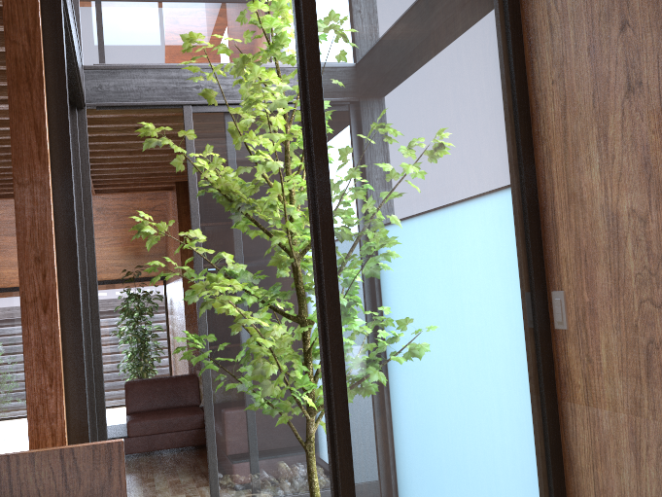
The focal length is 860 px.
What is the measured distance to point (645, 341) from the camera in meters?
2.35

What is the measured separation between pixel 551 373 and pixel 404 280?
0.60 meters

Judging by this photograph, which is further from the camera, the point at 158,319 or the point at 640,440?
the point at 158,319

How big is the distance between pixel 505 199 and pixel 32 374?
1581 mm

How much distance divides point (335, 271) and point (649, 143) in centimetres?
102

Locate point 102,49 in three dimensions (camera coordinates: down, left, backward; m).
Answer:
(-1.07, 1.22, -4.66)

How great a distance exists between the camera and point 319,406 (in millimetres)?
3772

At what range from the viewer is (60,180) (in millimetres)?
2587

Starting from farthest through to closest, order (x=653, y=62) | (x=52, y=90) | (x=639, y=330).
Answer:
1. (x=52, y=90)
2. (x=639, y=330)
3. (x=653, y=62)

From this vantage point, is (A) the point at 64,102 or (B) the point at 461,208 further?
(B) the point at 461,208

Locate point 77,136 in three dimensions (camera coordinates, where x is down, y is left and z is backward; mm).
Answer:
(-581, 1314, -4536)

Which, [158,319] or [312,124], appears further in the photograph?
[158,319]

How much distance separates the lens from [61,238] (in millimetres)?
2578

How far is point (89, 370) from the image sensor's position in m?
4.48

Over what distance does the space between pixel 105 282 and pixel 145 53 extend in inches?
253

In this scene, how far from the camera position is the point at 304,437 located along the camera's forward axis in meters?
4.78

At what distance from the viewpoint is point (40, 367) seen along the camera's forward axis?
8.17 feet

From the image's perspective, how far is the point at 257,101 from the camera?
3.22 m

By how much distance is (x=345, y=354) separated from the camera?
2.73 metres

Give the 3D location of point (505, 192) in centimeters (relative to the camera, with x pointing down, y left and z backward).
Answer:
(-19, -59, -290)

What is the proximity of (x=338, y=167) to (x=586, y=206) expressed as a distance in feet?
2.58

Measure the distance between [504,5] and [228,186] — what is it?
4.77 feet

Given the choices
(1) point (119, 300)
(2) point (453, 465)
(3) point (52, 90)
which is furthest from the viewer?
(1) point (119, 300)
